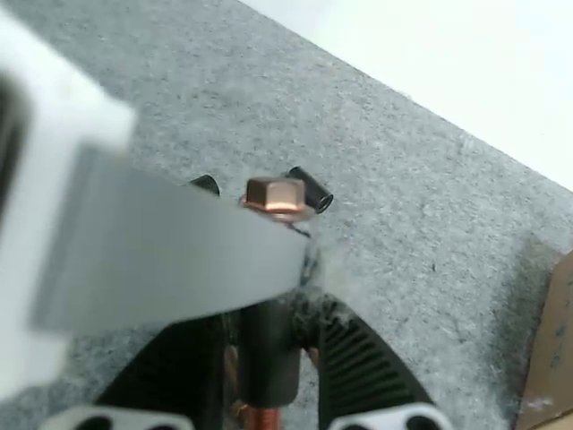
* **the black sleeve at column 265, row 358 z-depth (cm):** 11
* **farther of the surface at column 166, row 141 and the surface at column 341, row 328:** surface at column 166, row 141
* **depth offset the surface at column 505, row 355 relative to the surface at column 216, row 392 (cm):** 16
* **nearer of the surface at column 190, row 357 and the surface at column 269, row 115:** surface at column 190, row 357
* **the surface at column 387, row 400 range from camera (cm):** 8
